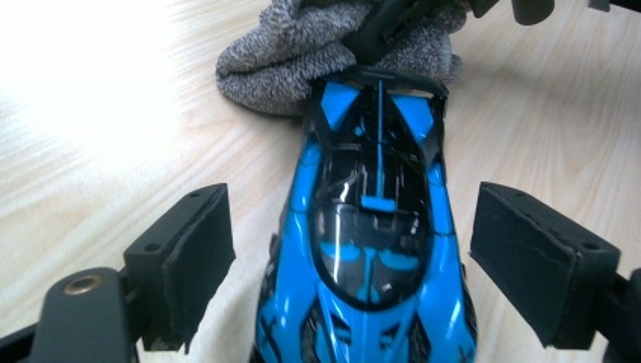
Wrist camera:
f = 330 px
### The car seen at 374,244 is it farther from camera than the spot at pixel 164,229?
yes

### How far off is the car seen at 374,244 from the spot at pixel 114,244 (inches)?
about 4.0 inches

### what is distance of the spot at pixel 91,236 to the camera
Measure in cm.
about 13.0 centimetres

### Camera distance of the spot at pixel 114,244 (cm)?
about 12.9 centimetres

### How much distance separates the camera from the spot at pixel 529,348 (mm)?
about 122 millimetres

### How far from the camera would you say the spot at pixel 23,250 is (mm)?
about 123 millimetres

